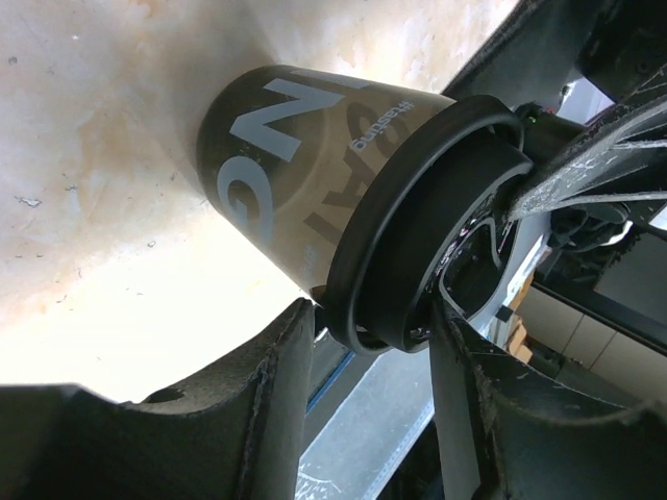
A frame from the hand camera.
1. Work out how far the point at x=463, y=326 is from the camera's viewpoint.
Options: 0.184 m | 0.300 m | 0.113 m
0.113 m
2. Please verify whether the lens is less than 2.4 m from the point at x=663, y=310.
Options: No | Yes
No
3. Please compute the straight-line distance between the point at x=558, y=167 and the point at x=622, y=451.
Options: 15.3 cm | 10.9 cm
10.9 cm
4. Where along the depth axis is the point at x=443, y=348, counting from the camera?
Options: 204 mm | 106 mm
106 mm
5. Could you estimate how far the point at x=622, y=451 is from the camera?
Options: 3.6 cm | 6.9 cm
3.6 cm
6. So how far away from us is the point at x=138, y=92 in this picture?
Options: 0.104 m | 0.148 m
0.148 m
